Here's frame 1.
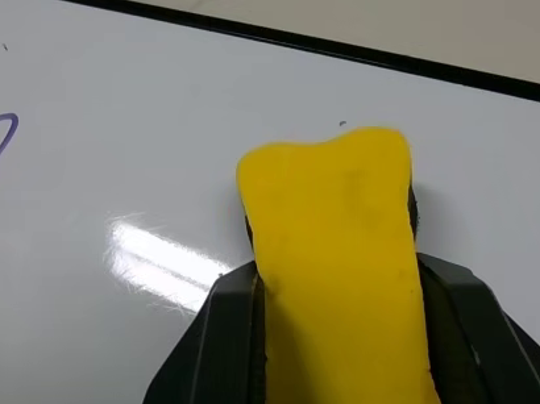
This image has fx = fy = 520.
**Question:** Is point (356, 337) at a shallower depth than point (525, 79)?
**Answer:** Yes.

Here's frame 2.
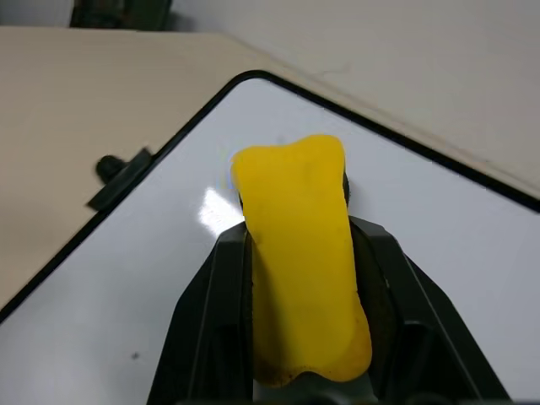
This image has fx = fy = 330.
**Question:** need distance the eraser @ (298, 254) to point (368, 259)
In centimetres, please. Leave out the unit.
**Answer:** 1.7

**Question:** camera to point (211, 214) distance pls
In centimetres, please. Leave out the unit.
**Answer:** 11.8

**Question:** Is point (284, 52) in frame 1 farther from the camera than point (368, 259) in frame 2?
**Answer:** Yes.

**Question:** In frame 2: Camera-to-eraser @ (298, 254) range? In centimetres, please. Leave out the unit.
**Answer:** 8.7

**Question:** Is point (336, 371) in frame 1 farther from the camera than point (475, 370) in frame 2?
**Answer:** Yes.

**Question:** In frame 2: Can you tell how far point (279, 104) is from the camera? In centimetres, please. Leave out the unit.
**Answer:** 13.3

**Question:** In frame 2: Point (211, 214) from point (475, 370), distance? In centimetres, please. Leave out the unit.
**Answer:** 8.7

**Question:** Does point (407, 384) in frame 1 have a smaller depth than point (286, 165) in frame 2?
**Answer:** Yes.

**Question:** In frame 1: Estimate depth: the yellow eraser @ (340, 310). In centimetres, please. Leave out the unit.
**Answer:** 8.7

